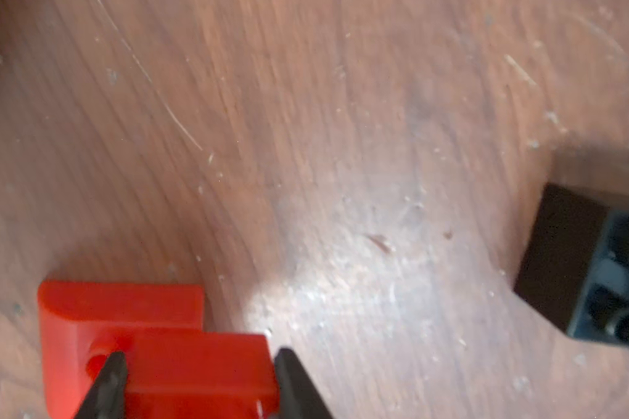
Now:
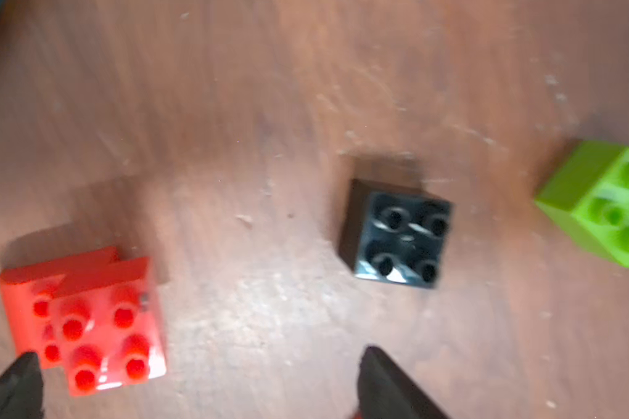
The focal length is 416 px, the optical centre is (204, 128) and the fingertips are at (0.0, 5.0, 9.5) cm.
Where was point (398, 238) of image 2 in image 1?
out of view
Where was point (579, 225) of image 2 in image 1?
out of view
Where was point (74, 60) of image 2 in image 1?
[135, 8]
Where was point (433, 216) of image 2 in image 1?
out of view
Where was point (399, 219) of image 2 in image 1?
out of view
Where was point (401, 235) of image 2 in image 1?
out of view
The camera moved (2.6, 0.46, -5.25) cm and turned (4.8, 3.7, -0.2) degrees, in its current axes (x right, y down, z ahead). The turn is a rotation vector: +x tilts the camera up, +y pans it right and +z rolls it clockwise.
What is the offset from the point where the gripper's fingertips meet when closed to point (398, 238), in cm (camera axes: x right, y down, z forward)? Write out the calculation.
Same point in image 1: out of view, so can't triangulate
Depth ≈ 15.3 cm
Right of the camera ≈ 7.1 cm
Down from the camera ≈ 3.8 cm
Offset = (right, down, depth) − fingertips = (7.1, 3.8, 15.3) − (0.0, 5.0, 9.5) = (7.1, -1.2, 5.8) cm
Is that point where the fingertips would close? no
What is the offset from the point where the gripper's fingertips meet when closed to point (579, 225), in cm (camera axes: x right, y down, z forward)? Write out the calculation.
Same point in image 1: out of view, so can't triangulate
Depth ≈ 15.7 cm
Right of the camera ≈ 14.2 cm
Down from the camera ≈ 3.4 cm
Offset = (right, down, depth) − fingertips = (14.2, 3.4, 15.7) − (0.0, 5.0, 9.5) = (14.2, -1.6, 6.2) cm
Is that point where the fingertips would close? no
